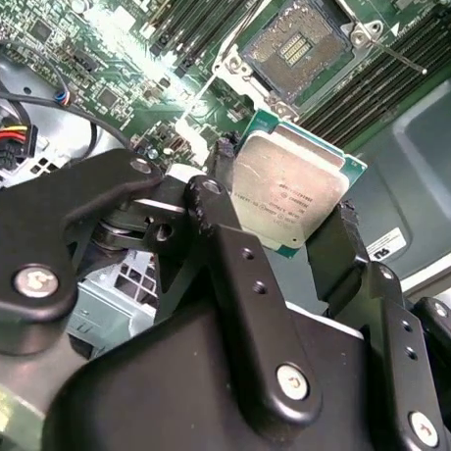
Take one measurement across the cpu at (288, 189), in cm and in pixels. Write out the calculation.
Physical span ≈ 4.3 cm
Endpoints: (234, 159), (330, 213)
Apparent span = √((330 − 234)² + (213 − 159)²) = 110 px
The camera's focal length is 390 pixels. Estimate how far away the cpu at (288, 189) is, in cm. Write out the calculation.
Distance = focal length × physical span / apparent span = 390 × 4.3 / 110 = 15.2 cm
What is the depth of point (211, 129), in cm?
30.1
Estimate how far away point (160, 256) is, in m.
0.111
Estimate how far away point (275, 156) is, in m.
0.138
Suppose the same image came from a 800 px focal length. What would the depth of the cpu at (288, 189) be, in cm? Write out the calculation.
Distance = focal length × physical span / apparent span = 800 × 4.3 / 110 = 31.3 cm
